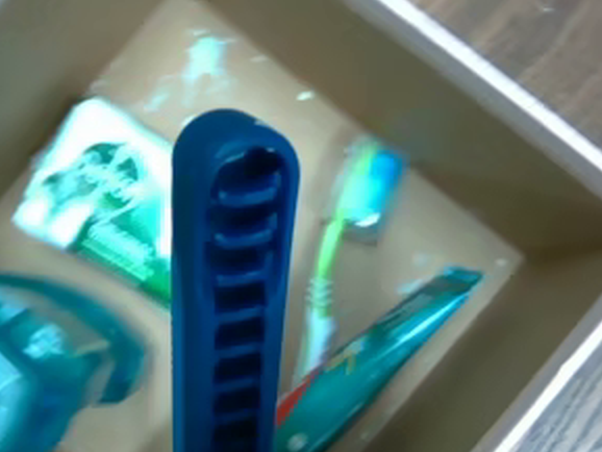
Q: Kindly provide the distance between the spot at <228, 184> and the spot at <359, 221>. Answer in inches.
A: about 8.2in
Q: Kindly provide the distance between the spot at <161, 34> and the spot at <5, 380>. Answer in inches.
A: about 7.2in
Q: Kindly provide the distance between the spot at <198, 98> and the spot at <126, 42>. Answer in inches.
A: about 1.5in
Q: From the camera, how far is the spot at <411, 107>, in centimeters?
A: about 22.7cm
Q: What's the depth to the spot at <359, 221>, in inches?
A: about 10.6in
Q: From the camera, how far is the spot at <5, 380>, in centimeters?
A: about 13.9cm
